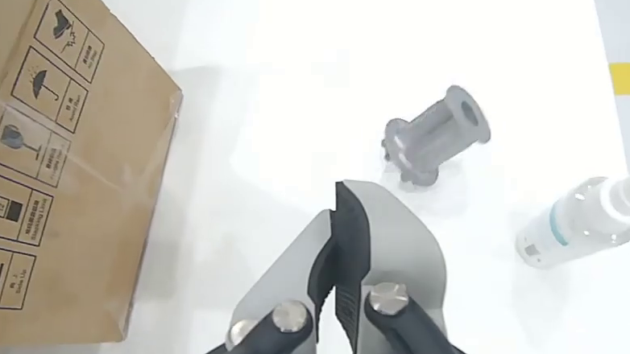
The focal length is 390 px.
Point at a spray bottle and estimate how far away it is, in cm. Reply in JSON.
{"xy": [590, 222], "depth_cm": 20.1}
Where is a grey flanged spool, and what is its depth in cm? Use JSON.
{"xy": [437, 142], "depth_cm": 27.3}
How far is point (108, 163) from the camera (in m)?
0.293
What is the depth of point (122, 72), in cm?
29.7
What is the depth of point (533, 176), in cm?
31.1
